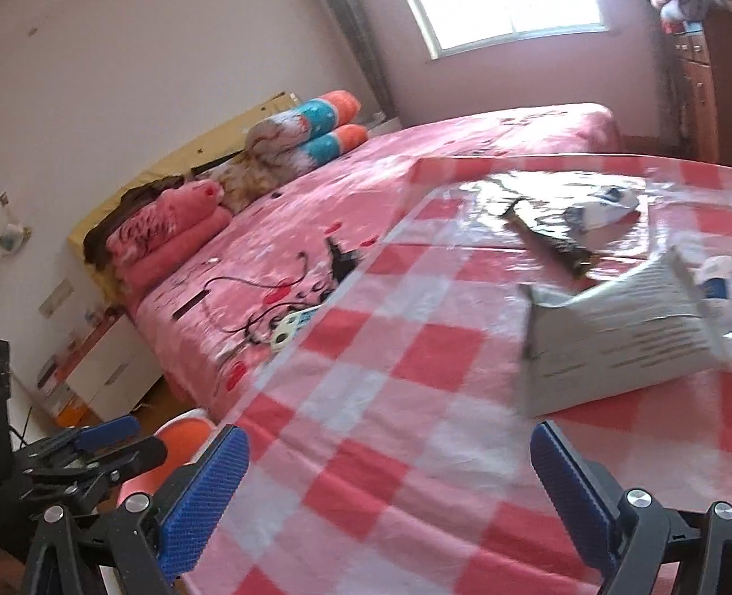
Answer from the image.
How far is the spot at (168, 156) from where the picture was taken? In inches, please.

73.3in.

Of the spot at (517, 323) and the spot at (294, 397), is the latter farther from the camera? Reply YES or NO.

YES.

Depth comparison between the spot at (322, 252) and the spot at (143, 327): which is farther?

The spot at (143, 327).

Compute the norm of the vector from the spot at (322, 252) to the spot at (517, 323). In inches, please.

24.0in.

